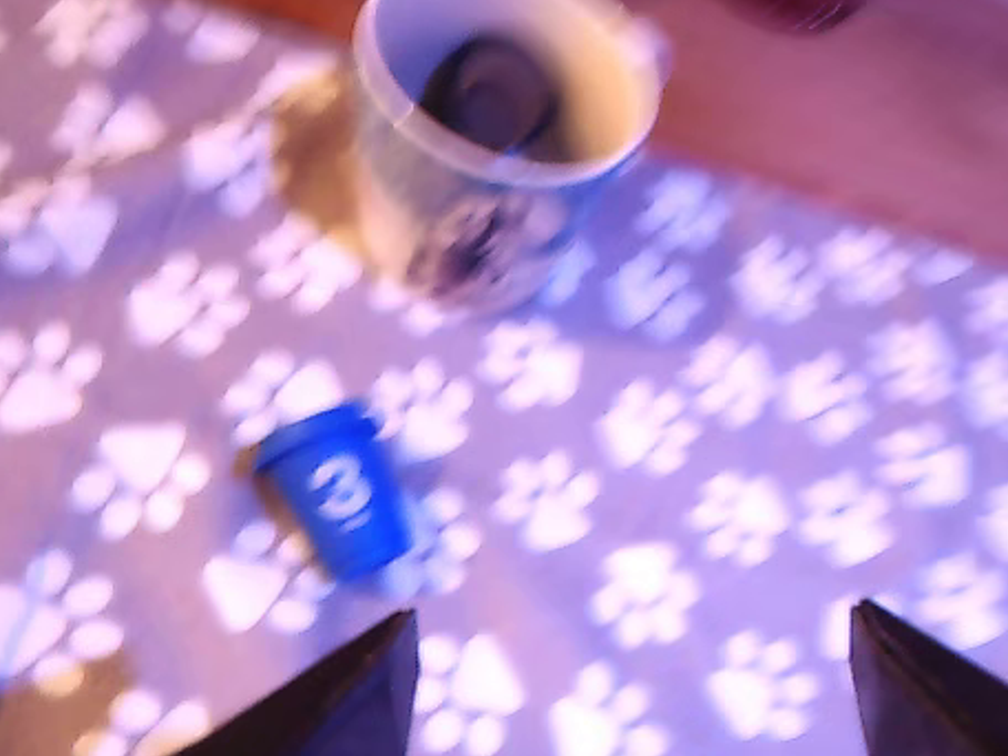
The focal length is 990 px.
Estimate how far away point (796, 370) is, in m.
0.359
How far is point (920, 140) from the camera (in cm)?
44.6
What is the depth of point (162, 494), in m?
0.269
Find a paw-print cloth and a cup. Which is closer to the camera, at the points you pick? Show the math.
Paw-print cloth: at (768, 407), depth ≈ 34.8 cm
Cup: at (467, 224), depth ≈ 27.9 cm
Comparison: 27.9 < 34.8
Answer: cup
